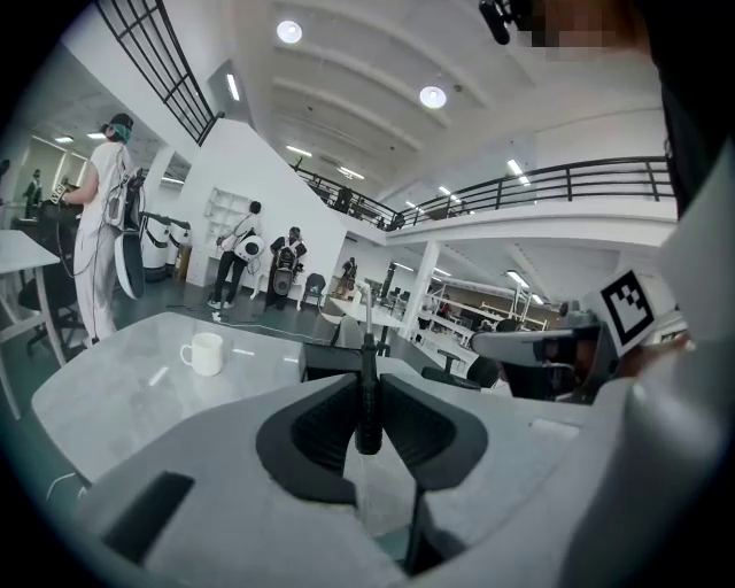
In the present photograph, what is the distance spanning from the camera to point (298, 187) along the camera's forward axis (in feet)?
10.273

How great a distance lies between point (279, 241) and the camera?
109.07 inches

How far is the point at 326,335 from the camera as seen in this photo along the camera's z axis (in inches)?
106.88

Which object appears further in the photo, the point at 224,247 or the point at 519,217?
the point at 224,247

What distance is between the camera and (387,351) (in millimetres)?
1336

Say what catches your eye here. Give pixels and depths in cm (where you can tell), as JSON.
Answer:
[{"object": "cream cup", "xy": [209, 354]}, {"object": "thin black screwdriver", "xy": [369, 395], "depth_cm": 9.5}, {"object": "black box-shaped container", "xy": [334, 358], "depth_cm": 55.6}]

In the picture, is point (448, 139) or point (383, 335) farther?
point (448, 139)

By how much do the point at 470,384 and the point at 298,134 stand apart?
8130 mm

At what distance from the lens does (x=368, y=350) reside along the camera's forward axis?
11.0 cm

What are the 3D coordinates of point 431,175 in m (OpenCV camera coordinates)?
(2.064, -3.657, 4.770)

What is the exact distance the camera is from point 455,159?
12.358 feet

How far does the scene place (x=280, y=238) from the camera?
278.6 cm

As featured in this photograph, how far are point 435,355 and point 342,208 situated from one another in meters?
4.915

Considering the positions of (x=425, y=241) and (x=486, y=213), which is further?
(x=425, y=241)

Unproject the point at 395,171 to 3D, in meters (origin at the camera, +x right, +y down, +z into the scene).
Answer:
(1.160, -4.741, 6.147)

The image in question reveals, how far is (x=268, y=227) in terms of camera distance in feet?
9.956

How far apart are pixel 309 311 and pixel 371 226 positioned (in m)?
3.376

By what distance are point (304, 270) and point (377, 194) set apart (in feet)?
18.483
